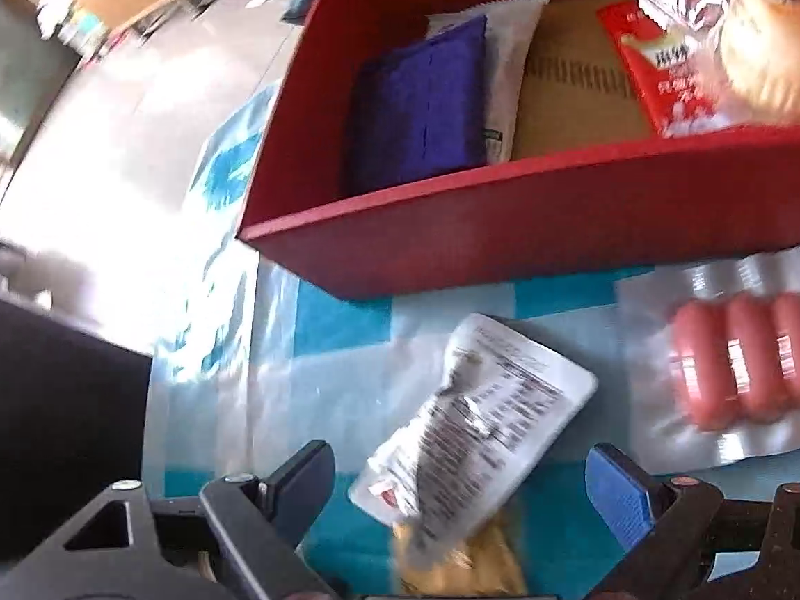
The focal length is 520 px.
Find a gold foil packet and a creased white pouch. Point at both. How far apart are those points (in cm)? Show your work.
Gold foil packet: at (462, 565), depth: about 15.9 cm
Creased white pouch: at (483, 419), depth: about 16.7 cm
Offset in the image plane: about 4.9 cm
Depth offset = 16.7 - 15.9 = 0.8 cm
Straight-line distance = sqrt(offset in the image plane^2 + depth offset^2) = sqrt(4.9^2 + 0.8^2) = 5.0 cm
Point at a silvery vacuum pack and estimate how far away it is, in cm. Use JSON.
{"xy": [754, 363], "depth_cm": 13.4}
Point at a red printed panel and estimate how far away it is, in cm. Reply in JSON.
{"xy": [677, 85], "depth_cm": 17.5}
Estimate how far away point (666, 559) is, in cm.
6.6
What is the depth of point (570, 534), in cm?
15.7
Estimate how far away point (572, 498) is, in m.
0.161
